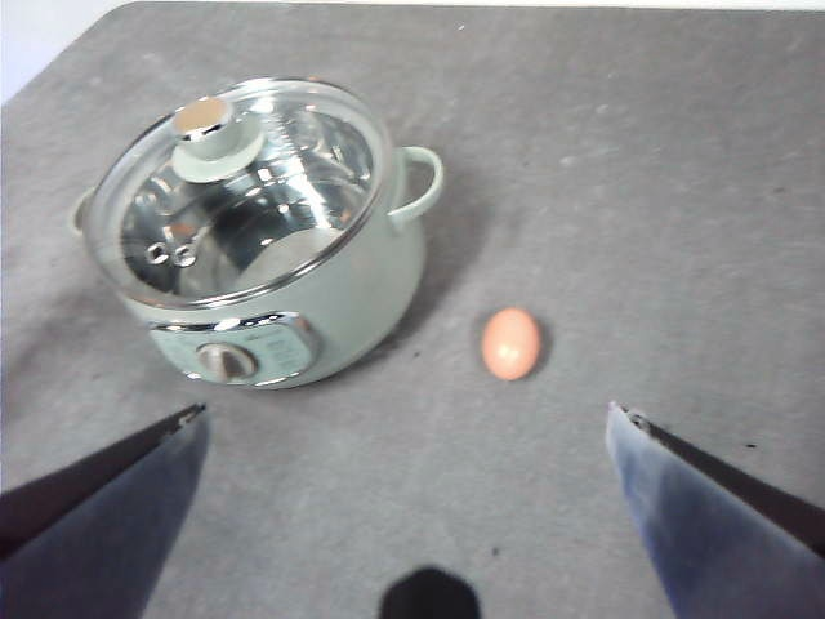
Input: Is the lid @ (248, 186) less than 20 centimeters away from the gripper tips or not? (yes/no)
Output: no
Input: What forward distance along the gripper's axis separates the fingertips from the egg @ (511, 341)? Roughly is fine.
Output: 28 centimeters
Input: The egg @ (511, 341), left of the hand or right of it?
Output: right
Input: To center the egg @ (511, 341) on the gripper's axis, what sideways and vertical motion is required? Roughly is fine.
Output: right by 7 centimeters, down by 11 centimeters
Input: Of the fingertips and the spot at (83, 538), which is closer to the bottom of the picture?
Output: the spot at (83, 538)
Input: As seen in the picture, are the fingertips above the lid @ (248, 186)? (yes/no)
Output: no
